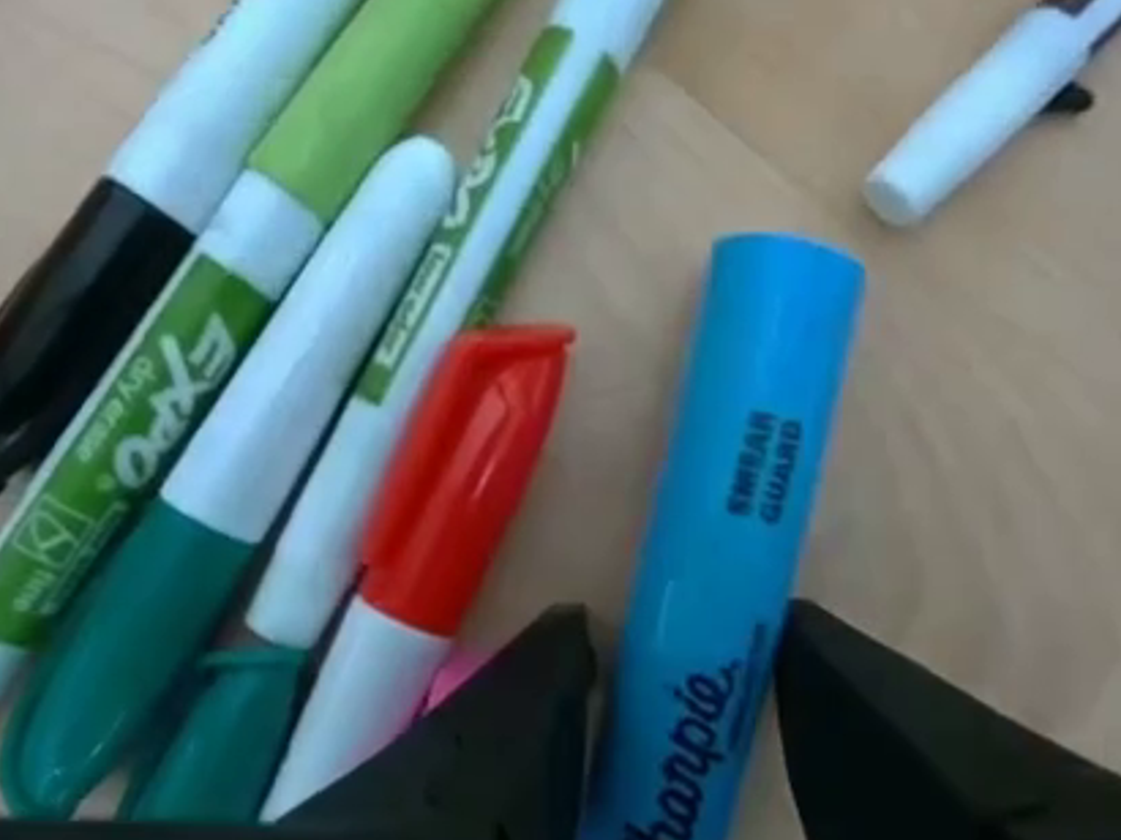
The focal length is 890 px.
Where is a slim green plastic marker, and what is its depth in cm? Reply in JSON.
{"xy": [124, 642], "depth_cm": 9.4}
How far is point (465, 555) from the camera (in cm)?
9.8
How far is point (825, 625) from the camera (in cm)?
9.8
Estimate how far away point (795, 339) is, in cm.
9.4
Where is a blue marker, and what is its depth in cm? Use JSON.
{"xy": [773, 345], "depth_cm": 9.4}
